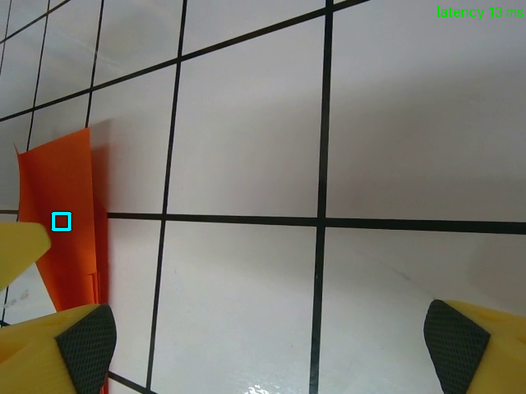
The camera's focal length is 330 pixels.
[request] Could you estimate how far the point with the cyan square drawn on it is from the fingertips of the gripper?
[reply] 20.4 cm.
